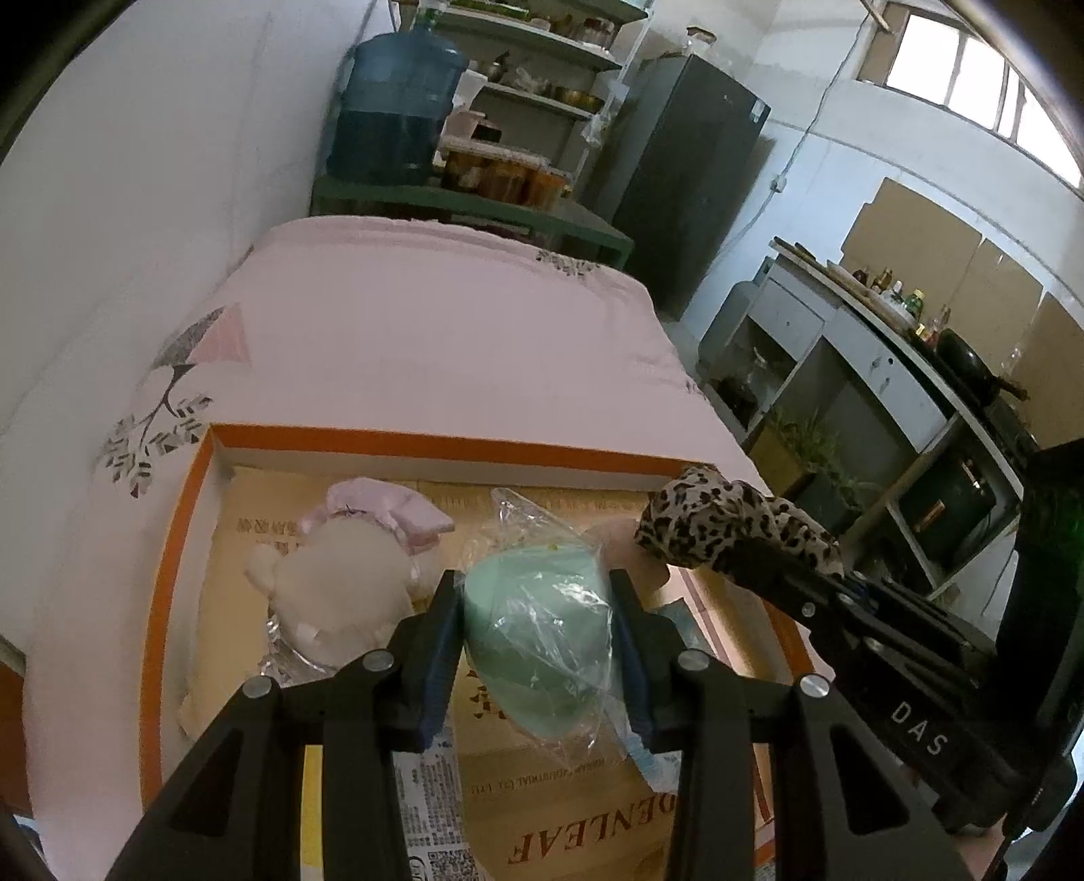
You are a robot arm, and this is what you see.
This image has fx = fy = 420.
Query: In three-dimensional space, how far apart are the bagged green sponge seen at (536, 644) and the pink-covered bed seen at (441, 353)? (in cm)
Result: Around 26.0 centimetres, point to point.
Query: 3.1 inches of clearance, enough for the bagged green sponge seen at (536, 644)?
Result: Yes.
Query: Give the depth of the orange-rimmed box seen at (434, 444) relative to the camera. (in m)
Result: I'd estimate 0.196 metres.
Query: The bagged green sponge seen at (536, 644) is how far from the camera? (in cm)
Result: Looks like 9.5 centimetres.
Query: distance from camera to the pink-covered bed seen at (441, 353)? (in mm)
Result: Approximately 306 millimetres.
